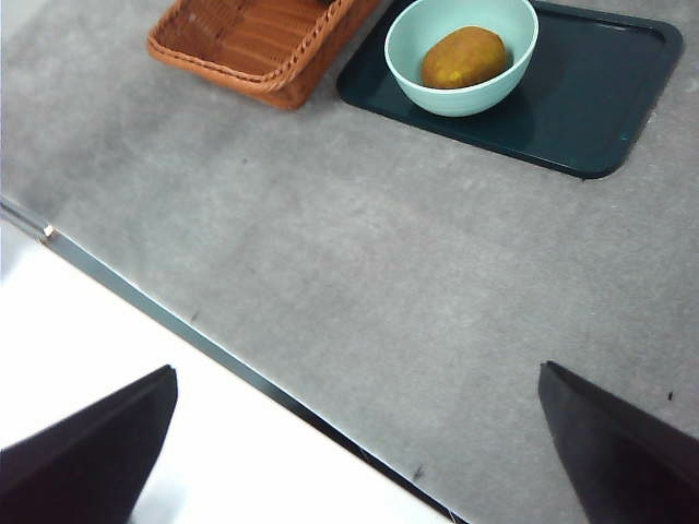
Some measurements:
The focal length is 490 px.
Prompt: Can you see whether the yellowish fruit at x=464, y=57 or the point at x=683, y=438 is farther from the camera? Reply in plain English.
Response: The farther one is the yellowish fruit at x=464, y=57.

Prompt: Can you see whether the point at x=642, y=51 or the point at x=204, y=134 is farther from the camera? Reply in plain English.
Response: The farther one is the point at x=204, y=134.

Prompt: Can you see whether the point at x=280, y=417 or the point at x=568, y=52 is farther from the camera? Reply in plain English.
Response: The farther one is the point at x=568, y=52.

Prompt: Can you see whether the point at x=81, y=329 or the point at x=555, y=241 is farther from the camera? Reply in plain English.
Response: The farther one is the point at x=81, y=329.

